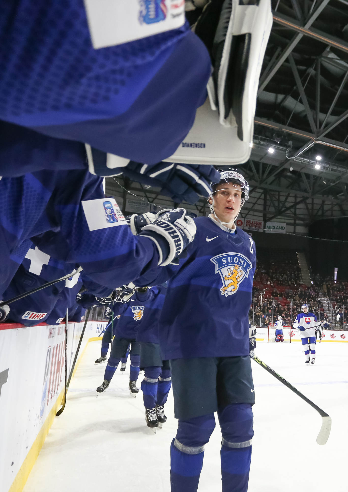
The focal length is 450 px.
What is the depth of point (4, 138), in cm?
186.9
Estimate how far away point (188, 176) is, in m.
2.107
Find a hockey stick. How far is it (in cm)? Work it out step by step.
Pixel: (66, 363)
Edges: (58, 415), (67, 310)
Size in the image = sqrt((67 - 58)^2 + (415 - 310)^2) = 105 px
Physical size ≈ 98.9 cm
Distance from the camera = focal length * physical size / size in the image = 450 * 98.9 / 105 = 423.9 cm
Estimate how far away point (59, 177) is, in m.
2.428
